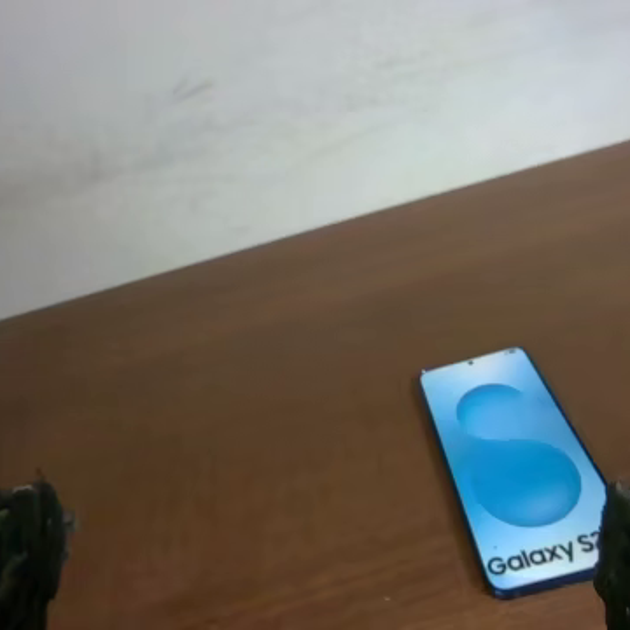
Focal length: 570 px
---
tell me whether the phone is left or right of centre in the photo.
right
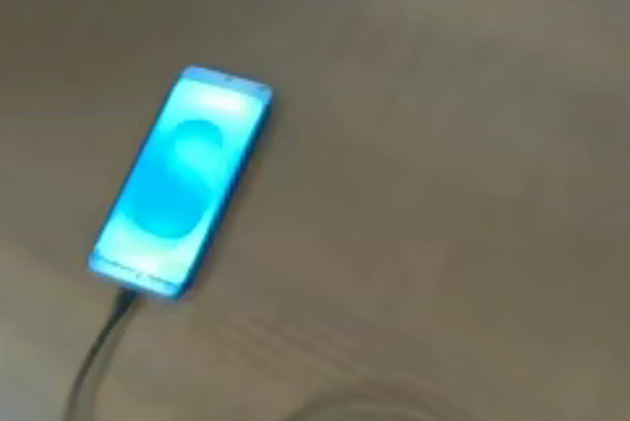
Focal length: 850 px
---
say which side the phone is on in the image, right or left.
left
